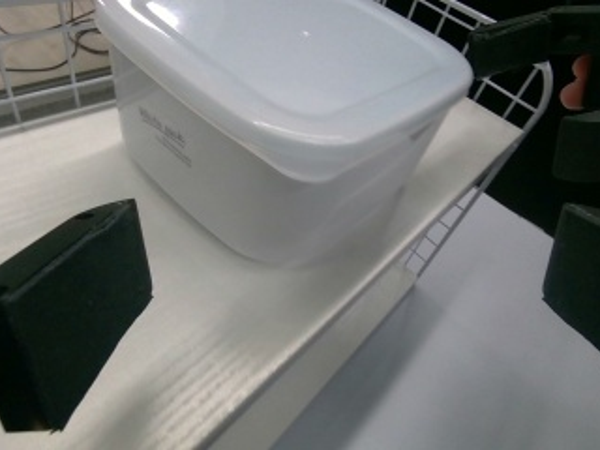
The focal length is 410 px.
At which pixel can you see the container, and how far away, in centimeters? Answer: (x=287, y=120), 11.3 cm
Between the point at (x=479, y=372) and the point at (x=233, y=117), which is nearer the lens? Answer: The point at (x=233, y=117)
